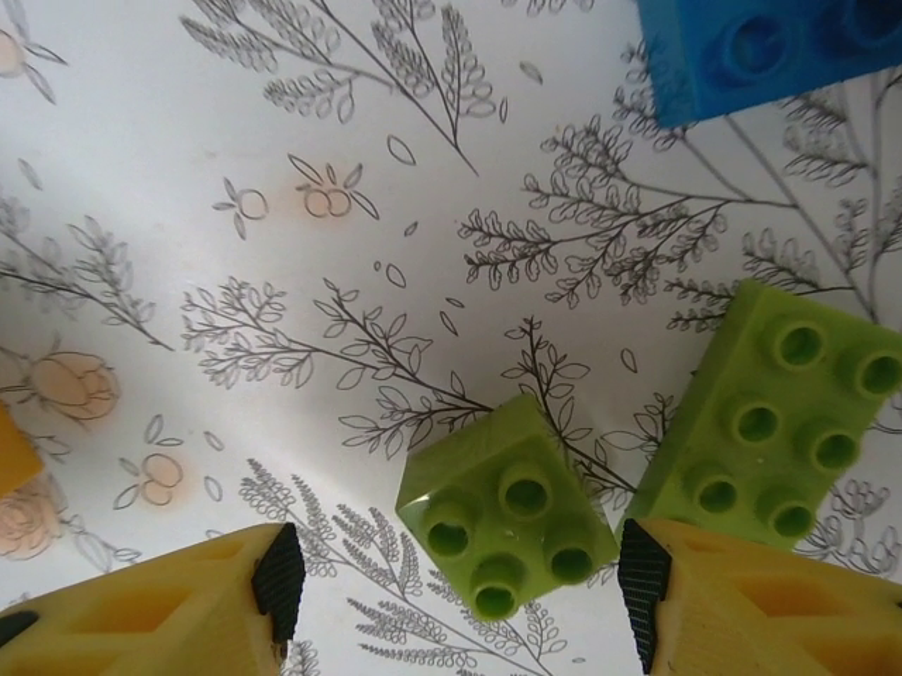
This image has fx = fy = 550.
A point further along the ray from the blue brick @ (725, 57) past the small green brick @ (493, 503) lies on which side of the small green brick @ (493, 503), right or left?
left
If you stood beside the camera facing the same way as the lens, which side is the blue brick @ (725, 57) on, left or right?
right
